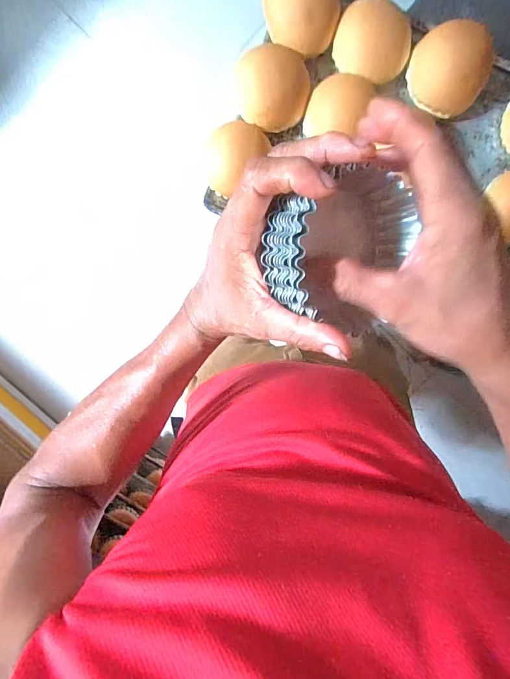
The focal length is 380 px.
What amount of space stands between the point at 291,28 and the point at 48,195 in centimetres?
128.6

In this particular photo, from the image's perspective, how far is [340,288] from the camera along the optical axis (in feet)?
0.726

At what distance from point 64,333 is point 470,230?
1781mm

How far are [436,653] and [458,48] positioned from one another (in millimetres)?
592

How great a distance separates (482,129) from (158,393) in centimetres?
55.5

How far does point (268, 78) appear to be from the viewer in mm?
451

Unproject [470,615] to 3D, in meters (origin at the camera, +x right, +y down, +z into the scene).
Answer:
(0.096, 0.124, 0.168)

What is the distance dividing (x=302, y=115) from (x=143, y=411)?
42.5 cm

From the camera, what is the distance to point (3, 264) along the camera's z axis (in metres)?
1.491

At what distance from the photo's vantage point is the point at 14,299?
1.560m

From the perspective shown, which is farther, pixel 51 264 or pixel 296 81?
pixel 51 264

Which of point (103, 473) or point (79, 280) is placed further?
point (79, 280)

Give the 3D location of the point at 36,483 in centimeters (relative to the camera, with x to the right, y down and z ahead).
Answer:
(-17.5, 11.5, 30.1)

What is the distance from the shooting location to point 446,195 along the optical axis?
19.4 cm

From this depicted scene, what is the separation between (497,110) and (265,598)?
2.068 feet

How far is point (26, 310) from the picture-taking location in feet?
5.248

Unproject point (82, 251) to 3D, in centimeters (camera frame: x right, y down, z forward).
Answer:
(-72.8, -37.4, 158.8)

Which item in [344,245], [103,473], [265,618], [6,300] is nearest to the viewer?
[265,618]

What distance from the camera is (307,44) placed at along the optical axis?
1.528ft

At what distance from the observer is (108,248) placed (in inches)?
63.48

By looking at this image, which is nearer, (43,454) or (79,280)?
(43,454)

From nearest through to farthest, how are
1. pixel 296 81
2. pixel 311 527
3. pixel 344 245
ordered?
1. pixel 311 527
2. pixel 344 245
3. pixel 296 81

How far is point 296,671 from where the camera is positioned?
0.481 feet
